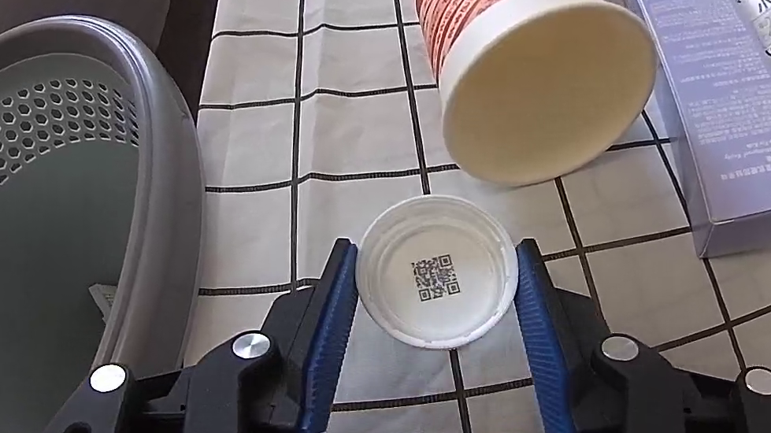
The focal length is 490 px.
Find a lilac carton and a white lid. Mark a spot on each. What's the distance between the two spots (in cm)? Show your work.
Lilac carton: at (753, 185), depth ~ 12.6 cm
White lid: at (438, 267), depth ~ 12.2 cm
Difference across the image ~ 9.9 cm
Depth difference = 12.6 - 12.2 = 0.4 cm
Total distance = sqrt(difference across the image**2 + depth difference**2) = sqrt(9.9**2 + 0.4**2) = 9.9 cm
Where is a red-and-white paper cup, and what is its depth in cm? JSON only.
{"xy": [543, 72], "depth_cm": 13.0}
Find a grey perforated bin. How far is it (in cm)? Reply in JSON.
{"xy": [44, 171], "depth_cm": 24.9}
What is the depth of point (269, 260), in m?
0.145
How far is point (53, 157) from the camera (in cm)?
24.8
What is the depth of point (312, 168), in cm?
16.6
